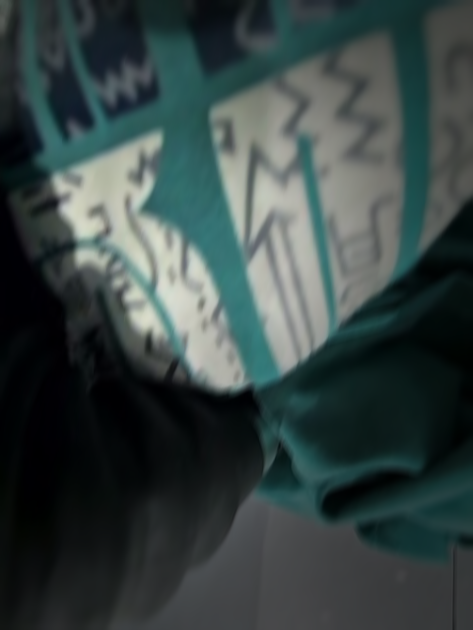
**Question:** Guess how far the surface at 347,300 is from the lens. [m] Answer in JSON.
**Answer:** {"answer_m": 0.067}

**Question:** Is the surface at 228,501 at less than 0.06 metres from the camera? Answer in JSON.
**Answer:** {"answer": false}

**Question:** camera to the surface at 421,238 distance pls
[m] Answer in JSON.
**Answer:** {"answer_m": 0.063}

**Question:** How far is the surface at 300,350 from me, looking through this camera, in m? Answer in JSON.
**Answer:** {"answer_m": 0.071}

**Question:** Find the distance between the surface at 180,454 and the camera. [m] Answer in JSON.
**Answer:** {"answer_m": 0.065}

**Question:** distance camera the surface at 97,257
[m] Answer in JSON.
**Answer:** {"answer_m": 0.061}

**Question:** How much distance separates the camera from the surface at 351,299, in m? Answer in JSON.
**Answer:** {"answer_m": 0.067}

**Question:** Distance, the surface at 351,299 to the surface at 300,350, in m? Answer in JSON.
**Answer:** {"answer_m": 0.016}

